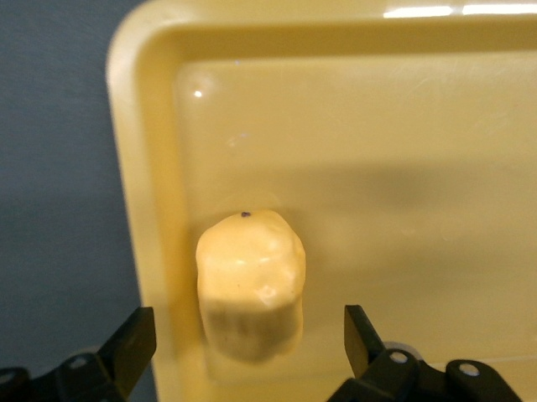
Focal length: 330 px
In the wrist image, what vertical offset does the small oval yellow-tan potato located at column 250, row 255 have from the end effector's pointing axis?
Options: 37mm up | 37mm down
37mm up

